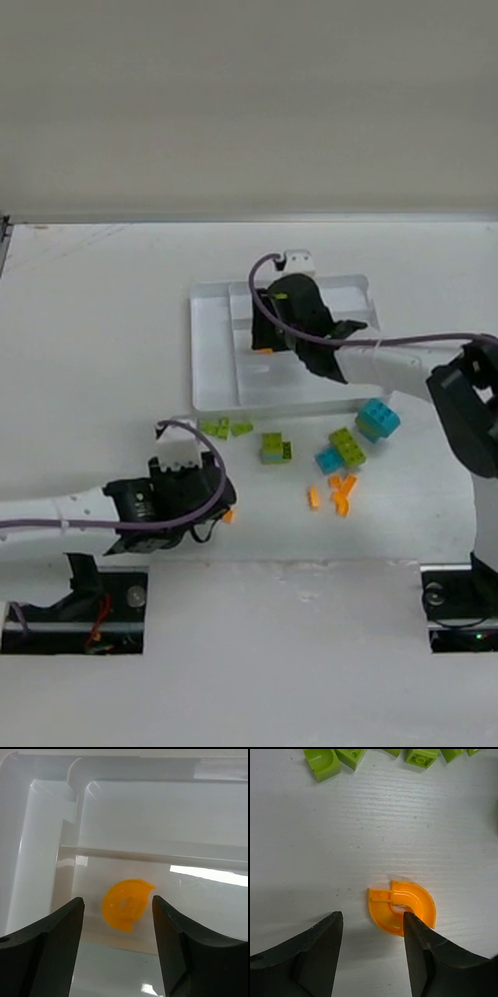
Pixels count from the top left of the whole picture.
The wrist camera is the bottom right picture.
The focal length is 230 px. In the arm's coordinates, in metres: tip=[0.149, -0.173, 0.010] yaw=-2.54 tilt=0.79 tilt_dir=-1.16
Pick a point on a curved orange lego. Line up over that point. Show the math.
Curved orange lego: at (401, 907)
Where the gripper would land: (374, 914)
Gap right in the image ≈ 0.019 m
Gap up in the image ≈ 0.004 m
Image right, in the arm's axes = (cos(yaw), sin(yaw)) = (cos(-2.54), sin(-2.54)) = (-0.824, -0.566)
Image up, in the arm's axes = (-sin(yaw), cos(yaw)) = (0.566, -0.824)
Move = gap right · image right + gap up · image up = 0.019 · (-0.824, -0.566) + 0.004 · (0.566, -0.824) = (-0.013, -0.014) m
Goal = tip + move = (0.149, -0.173) + (-0.013, -0.014) = (0.136, -0.187) m
Length of the move = √((-0.013)² + (-0.014)²) = 0.019 m
Lined up already (within 0.02 m)? 0.019 < 0.02, so yes
